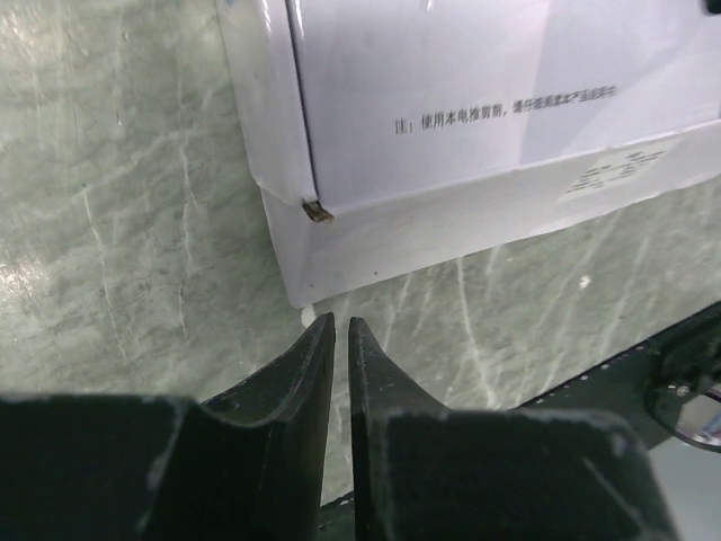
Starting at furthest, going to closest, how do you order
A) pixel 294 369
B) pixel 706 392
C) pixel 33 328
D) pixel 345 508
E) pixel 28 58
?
pixel 706 392
pixel 33 328
pixel 28 58
pixel 294 369
pixel 345 508

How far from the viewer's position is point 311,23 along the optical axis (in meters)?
0.098

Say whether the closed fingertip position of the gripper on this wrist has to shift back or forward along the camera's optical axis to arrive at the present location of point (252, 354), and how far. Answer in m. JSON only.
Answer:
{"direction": "forward", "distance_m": 0.040}

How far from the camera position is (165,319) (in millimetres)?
168

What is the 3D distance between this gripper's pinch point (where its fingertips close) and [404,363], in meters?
0.090

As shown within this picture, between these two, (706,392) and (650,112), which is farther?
(706,392)

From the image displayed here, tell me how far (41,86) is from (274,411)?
126 millimetres

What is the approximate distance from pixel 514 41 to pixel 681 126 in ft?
0.287

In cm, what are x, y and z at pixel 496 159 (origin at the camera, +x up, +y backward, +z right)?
(3.5, -13.4, 4.2)

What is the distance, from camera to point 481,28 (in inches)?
4.56

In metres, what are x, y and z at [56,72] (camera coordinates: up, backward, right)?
(0.059, -0.129, -0.090)

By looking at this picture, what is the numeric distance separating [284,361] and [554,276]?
0.206 metres

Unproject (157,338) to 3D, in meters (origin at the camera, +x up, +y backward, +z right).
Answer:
(-0.025, -0.169, -0.078)

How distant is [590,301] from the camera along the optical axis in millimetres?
281

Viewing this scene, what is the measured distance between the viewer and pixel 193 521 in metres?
0.031

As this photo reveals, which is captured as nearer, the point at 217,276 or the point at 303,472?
the point at 303,472

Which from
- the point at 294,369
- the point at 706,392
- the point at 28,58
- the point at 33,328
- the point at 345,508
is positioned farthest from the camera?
the point at 706,392

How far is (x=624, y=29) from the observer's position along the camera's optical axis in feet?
0.448

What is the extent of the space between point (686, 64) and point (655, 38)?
2.0cm

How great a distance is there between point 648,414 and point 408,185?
35.9 cm

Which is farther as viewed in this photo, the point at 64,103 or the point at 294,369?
the point at 64,103

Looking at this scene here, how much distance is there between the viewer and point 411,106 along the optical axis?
0.380 feet

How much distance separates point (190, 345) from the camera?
17.6 centimetres

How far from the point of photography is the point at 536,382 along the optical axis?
28.5cm

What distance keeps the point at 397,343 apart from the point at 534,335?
9.9 centimetres

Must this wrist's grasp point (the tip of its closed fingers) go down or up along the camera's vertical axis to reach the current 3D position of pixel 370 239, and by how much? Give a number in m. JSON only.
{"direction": "up", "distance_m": 0.029}

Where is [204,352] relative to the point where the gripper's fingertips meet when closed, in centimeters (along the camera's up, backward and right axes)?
(-1.4, -3.0, -5.7)
